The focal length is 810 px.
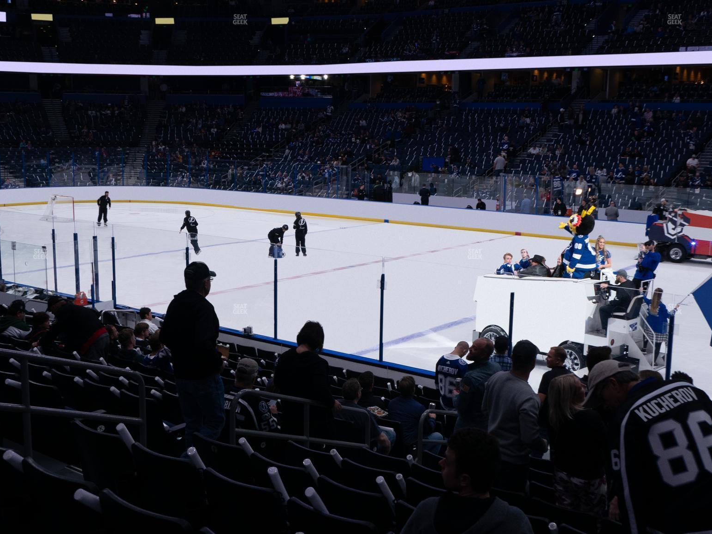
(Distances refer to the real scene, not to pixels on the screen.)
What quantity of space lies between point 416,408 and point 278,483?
9.76 feet

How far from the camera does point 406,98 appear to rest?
135 feet

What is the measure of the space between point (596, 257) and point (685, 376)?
10828 mm

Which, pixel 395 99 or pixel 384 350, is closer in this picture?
pixel 384 350

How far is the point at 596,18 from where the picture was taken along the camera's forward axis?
119 feet

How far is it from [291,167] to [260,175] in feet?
5.05

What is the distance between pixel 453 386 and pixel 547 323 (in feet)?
12.1

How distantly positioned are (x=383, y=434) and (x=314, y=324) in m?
1.02

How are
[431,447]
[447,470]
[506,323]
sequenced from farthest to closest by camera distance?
[506,323]
[431,447]
[447,470]

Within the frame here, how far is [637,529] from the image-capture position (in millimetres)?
2944

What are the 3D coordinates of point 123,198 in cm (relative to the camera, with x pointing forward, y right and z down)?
(3603, -1030, -306)

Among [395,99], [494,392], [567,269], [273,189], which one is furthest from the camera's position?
[395,99]

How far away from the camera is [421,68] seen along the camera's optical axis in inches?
1480

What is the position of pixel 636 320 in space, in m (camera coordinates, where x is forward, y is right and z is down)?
(9.97, 3.42, 0.65)

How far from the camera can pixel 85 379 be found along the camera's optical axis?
5.48 m

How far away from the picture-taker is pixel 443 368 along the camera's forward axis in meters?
7.64

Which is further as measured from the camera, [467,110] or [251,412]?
[467,110]

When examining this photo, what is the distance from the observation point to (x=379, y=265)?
13.3 metres

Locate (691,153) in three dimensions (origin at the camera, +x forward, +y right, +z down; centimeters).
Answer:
(2915, 1200, -406)

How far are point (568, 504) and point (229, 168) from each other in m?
32.1

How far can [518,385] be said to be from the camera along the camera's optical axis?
4.87 metres

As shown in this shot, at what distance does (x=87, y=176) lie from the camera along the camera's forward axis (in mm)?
35520

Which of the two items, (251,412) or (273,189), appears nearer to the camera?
(251,412)
